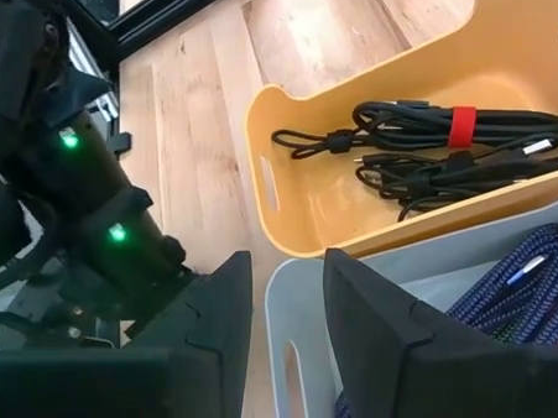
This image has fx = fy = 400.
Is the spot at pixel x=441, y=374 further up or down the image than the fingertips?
Down
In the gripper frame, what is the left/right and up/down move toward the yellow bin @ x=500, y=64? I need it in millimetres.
Right: 167 mm, then up: 45 mm
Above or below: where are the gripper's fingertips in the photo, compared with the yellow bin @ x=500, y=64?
Below
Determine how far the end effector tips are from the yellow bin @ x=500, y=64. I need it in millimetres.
Approx. 268 mm
